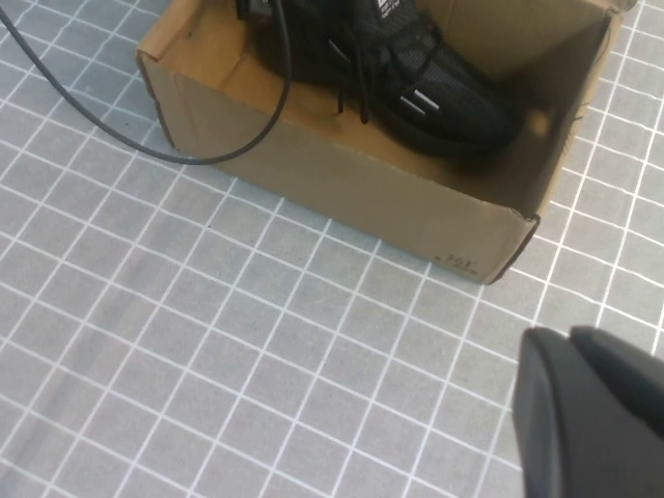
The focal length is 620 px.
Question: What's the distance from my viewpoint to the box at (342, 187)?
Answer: 49.3 centimeters

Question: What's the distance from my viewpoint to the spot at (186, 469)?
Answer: 46.7 centimeters

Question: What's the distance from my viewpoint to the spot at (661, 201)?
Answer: 56.9 centimeters

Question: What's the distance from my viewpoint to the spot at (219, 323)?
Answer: 51.5 centimeters

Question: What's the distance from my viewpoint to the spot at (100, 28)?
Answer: 64.3 centimeters

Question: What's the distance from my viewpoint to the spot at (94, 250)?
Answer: 54.0 centimeters

